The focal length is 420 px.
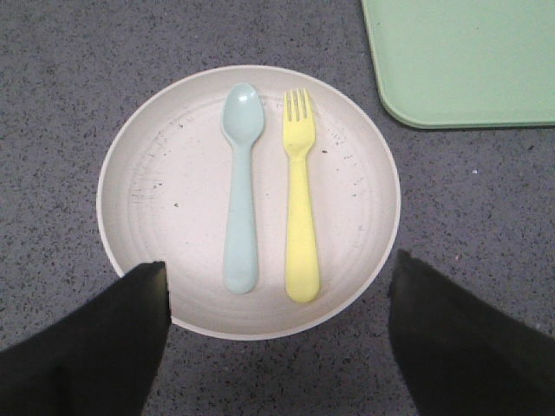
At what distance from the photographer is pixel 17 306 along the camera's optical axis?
26.5 cm

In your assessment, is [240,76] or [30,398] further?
[240,76]

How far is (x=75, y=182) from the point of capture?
1.000 feet

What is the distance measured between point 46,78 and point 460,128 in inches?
13.07

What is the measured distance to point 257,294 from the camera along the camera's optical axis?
0.902 feet

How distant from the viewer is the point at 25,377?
6.2cm

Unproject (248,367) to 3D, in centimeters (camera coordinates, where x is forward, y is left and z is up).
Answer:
(25.8, 1.8, -10.8)

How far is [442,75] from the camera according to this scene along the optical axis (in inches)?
14.16

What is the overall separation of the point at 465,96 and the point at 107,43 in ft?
0.99

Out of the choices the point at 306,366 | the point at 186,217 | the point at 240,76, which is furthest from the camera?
the point at 240,76

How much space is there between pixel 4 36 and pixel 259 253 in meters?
0.29

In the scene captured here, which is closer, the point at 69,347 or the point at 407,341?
the point at 69,347

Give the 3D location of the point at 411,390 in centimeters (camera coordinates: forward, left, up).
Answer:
(9.9, -3.1, -4.7)

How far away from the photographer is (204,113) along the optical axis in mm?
330

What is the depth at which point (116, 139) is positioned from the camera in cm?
28.9

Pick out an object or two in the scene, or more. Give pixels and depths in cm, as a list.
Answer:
- yellow fork (299,195): 29.5 cm
- plate (165,191): 30.3 cm
- pale blue-green spoon (242,186): 30.1 cm

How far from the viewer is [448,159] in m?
0.33

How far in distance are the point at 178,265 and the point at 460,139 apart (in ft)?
0.77
